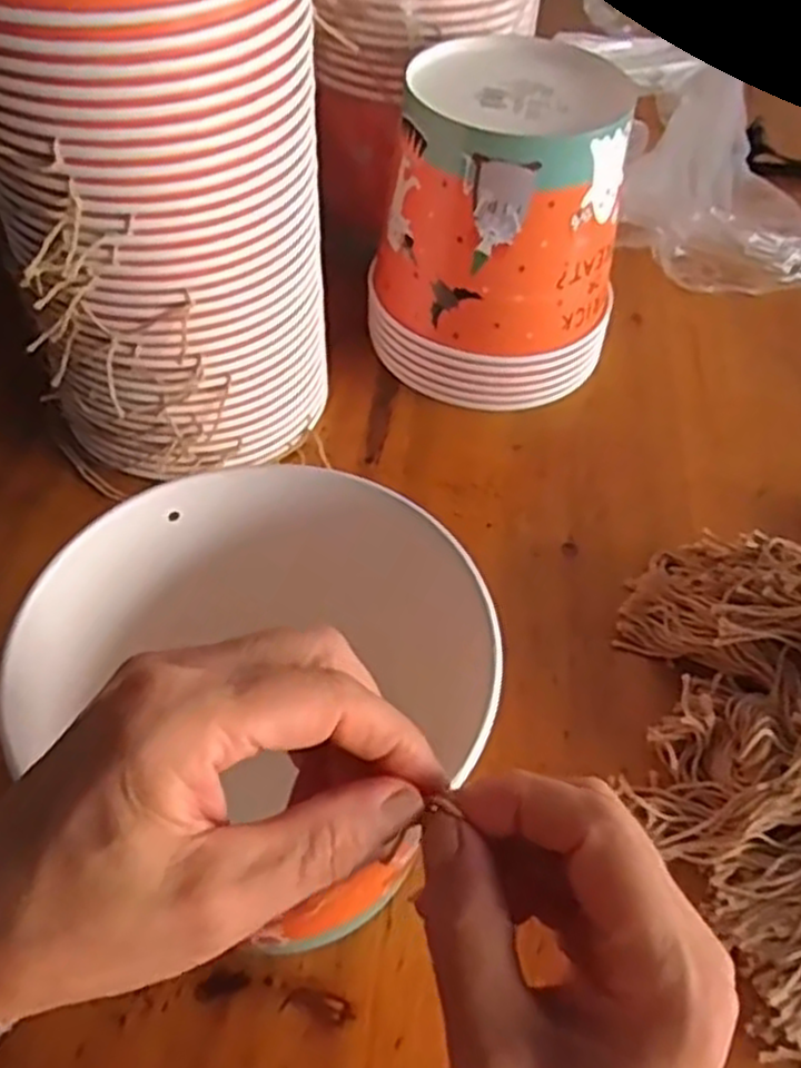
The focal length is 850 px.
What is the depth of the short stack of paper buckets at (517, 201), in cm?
54.0
